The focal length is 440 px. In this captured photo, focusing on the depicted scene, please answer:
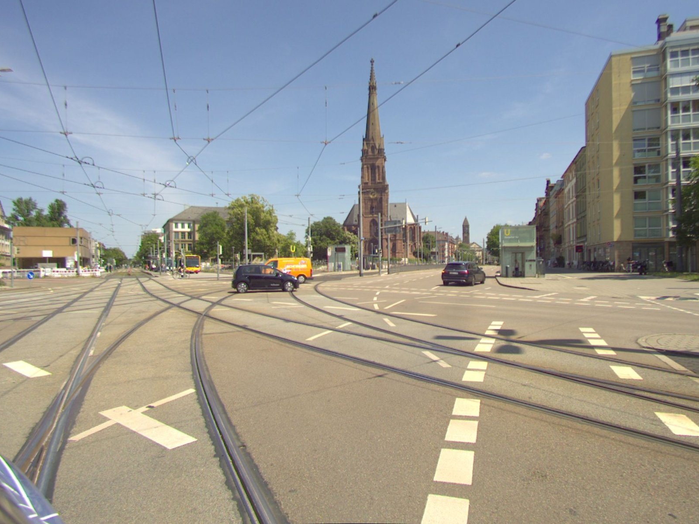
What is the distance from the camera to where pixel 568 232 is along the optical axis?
7593 centimetres

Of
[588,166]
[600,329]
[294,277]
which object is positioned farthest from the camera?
[588,166]

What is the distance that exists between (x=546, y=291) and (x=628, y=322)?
448 inches

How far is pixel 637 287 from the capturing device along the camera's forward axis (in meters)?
21.1

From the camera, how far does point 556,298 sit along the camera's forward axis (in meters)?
16.5

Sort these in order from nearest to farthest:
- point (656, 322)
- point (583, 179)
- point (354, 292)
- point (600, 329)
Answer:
point (600, 329)
point (656, 322)
point (354, 292)
point (583, 179)

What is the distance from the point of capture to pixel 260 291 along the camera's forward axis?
74.3 ft

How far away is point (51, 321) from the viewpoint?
11820 mm

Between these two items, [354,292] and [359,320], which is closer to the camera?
[359,320]

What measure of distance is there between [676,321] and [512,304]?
4.88 metres

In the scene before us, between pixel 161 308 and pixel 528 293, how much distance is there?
48.4ft

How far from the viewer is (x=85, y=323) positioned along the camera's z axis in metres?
11.2

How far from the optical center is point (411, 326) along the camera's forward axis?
9.43 m

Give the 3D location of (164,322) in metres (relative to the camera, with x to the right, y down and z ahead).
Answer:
(-4.65, 1.48, 11.07)

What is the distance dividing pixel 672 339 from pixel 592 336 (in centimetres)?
116

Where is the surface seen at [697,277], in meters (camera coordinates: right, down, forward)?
(20.41, 0.86, 25.05)

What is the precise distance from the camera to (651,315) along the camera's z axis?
10491 millimetres

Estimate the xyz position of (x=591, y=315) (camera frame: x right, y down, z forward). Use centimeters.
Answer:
(595, 129, 1056)

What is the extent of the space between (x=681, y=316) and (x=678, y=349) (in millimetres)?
5017

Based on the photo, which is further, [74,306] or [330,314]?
[74,306]

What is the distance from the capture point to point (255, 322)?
10644 millimetres

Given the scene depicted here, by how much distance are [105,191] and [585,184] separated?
191ft

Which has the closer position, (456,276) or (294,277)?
(456,276)
